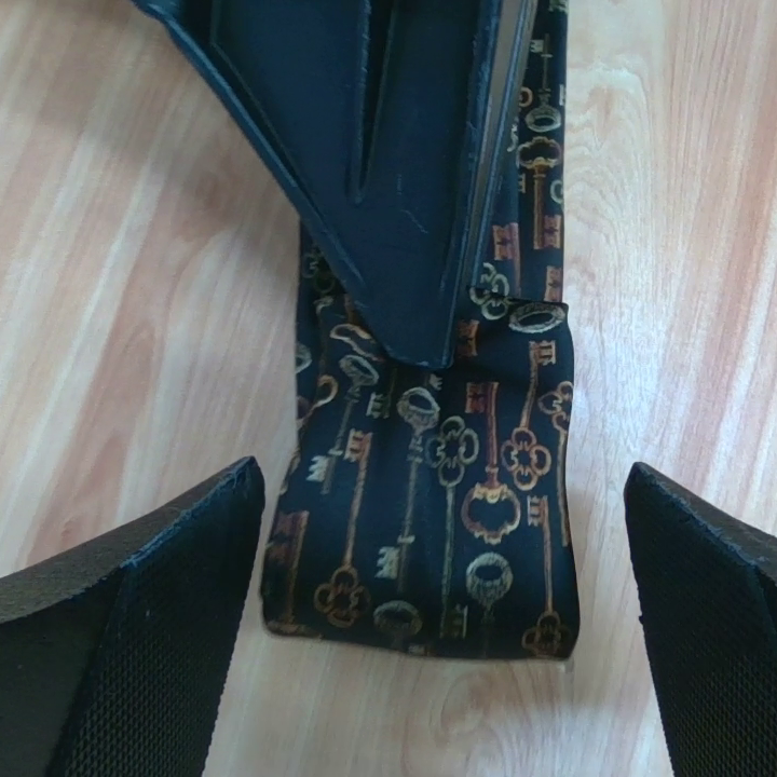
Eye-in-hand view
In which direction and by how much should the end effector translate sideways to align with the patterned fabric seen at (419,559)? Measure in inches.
left 0.2

